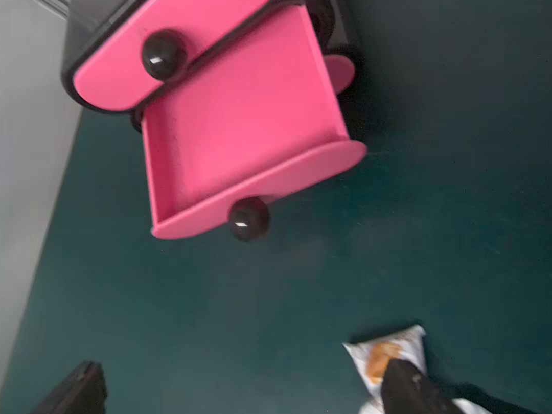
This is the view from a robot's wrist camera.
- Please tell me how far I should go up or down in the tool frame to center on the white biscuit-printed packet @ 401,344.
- down 104 millimetres
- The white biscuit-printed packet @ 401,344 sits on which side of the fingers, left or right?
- right
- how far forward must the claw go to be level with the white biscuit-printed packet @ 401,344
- 103 millimetres
